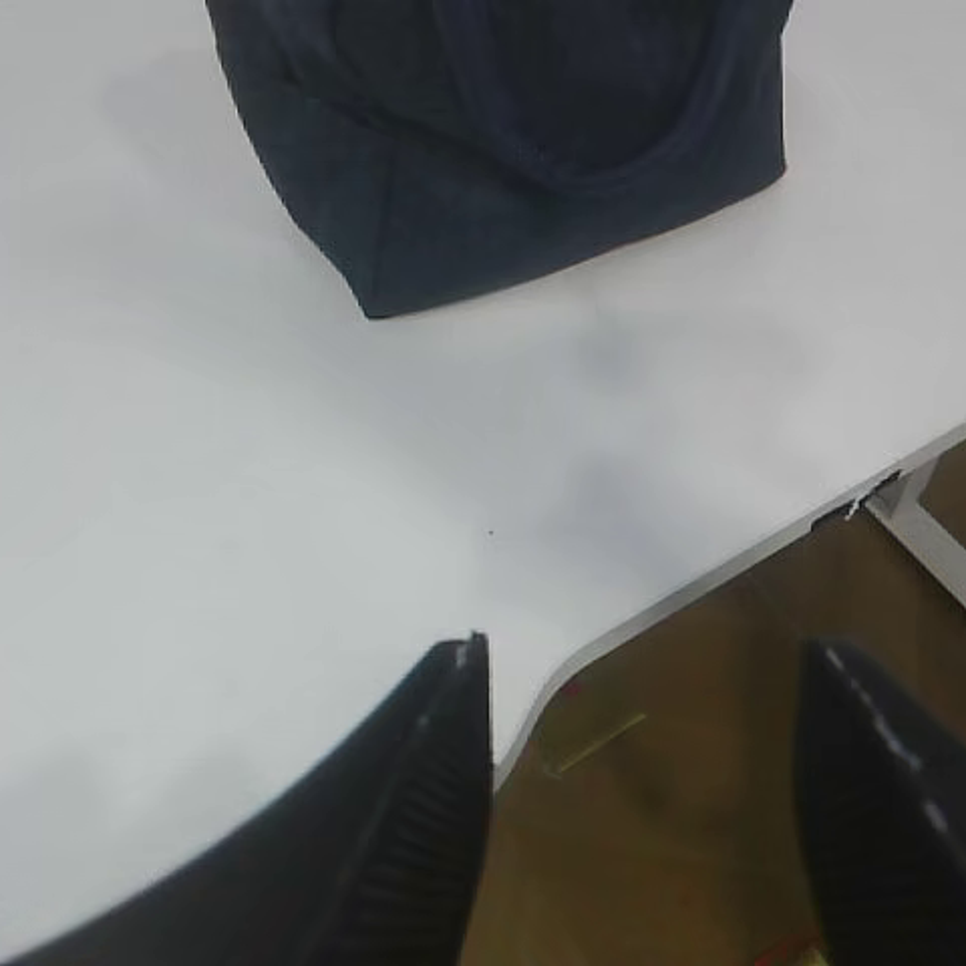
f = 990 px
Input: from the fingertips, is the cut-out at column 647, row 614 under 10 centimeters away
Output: no
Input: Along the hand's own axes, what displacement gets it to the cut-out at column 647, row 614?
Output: right: 0.3 centimeters / down: 9.2 centimeters / forward: 17.8 centimeters
